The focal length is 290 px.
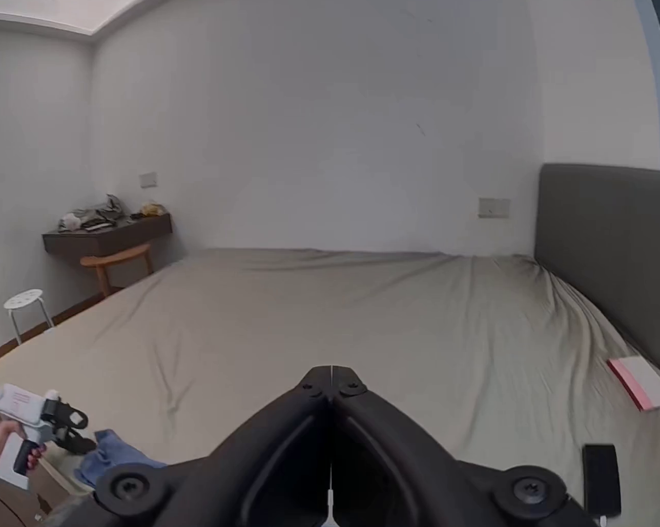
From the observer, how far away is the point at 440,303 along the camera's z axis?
956mm

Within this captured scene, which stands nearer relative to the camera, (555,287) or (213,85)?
(555,287)

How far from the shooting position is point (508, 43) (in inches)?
40.16

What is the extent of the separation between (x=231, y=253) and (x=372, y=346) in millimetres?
1166

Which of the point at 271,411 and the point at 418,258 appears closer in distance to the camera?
the point at 271,411

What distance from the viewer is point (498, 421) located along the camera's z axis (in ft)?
1.520

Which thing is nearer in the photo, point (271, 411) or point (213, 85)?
point (271, 411)

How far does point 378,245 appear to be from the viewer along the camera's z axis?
1541 millimetres

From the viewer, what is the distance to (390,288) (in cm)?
110.1

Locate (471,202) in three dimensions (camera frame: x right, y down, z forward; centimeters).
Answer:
(72.3, -30.7, 135.4)

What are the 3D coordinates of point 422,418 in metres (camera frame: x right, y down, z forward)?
(0.182, 0.310, 0.510)

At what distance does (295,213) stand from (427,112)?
886 mm

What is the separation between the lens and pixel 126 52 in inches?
58.82

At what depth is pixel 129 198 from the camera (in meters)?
1.864

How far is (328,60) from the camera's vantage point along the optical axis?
127.8 centimetres

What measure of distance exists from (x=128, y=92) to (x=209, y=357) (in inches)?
83.84

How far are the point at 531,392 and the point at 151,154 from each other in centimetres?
232.9

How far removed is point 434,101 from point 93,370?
68.80 inches

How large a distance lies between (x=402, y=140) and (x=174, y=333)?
1304 millimetres

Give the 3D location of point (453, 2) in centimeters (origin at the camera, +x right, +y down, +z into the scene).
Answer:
(64.5, -135.4, 101.1)

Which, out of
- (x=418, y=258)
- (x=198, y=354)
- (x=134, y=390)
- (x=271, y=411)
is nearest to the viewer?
(x=271, y=411)

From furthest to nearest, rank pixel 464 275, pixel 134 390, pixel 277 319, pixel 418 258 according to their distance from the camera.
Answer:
pixel 418 258
pixel 464 275
pixel 277 319
pixel 134 390

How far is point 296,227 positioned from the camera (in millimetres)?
1617
